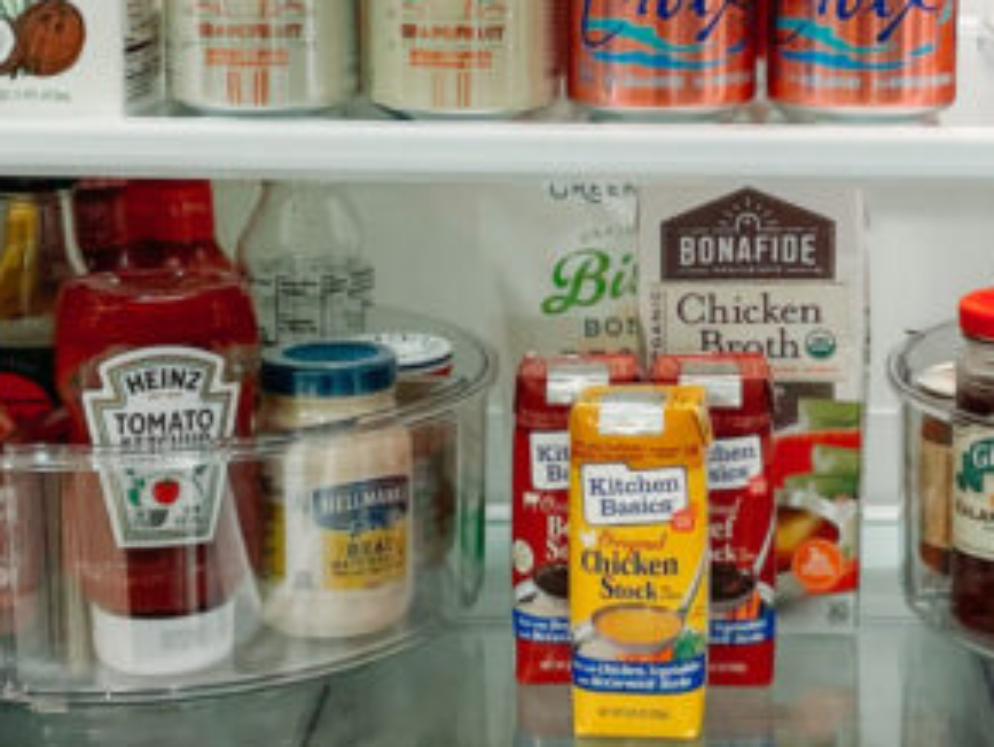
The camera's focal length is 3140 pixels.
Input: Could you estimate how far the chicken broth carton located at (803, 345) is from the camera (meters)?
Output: In camera coordinates, the chicken broth carton located at (803, 345) has a depth of 1.301m.
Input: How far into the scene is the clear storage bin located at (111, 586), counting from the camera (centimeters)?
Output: The estimated depth of the clear storage bin located at (111, 586) from the camera is 117.4cm.
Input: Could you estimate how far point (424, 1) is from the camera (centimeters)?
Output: The depth of point (424, 1) is 111.0cm.
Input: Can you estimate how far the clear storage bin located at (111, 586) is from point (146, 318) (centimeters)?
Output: The vector from point (146, 318) to the clear storage bin located at (111, 586) has a length of 10.1cm.
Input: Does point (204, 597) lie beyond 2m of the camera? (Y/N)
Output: N
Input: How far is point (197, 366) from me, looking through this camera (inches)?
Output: The z-distance from the camera to point (197, 366) is 46.2in.
